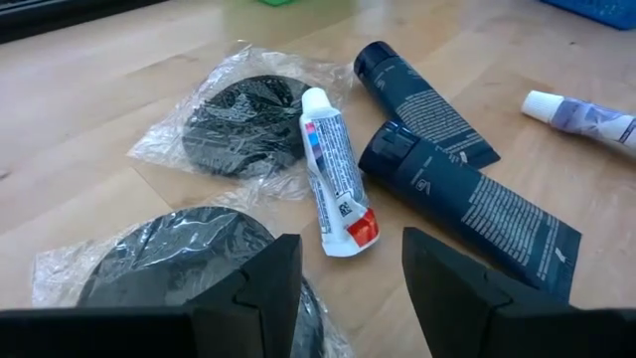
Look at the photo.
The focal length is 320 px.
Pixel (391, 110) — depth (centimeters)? 18.4 cm
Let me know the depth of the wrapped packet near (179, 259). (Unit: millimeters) 118 mm
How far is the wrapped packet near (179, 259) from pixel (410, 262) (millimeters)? 82 mm
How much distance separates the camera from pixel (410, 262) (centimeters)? 9.7 cm
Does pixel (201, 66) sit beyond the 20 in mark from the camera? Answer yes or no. no
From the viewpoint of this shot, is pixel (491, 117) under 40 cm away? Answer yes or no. yes
